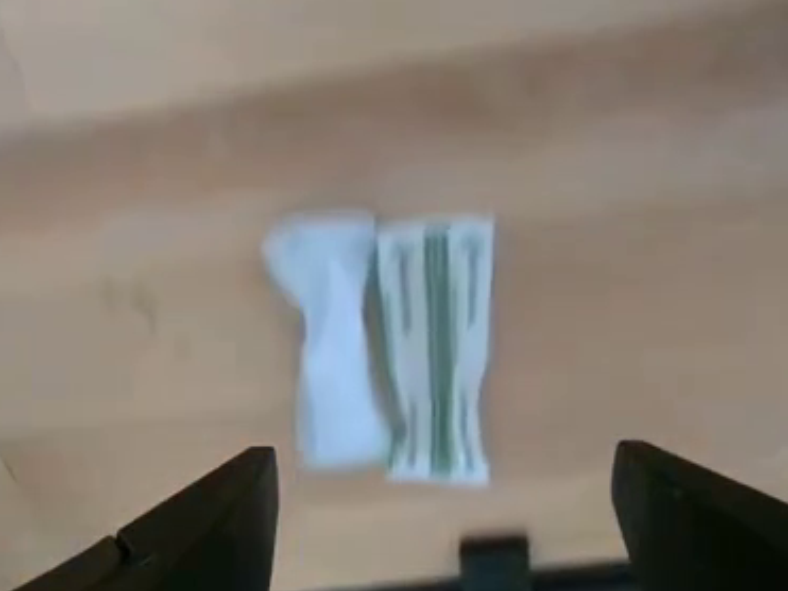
| the plain white packet at pixel x=321, y=245 from fingertips, gripper axes | Left by 1.0 in; up by 0.7 in; forward by 3.5 in |
| Cam-frame fingertip up/down to face the green-striped bandage packet at pixel x=436, y=254 | Up |
| the green-striped bandage packet at pixel x=436, y=254 ahead of fingertips along the approach axis | 3.6 in |
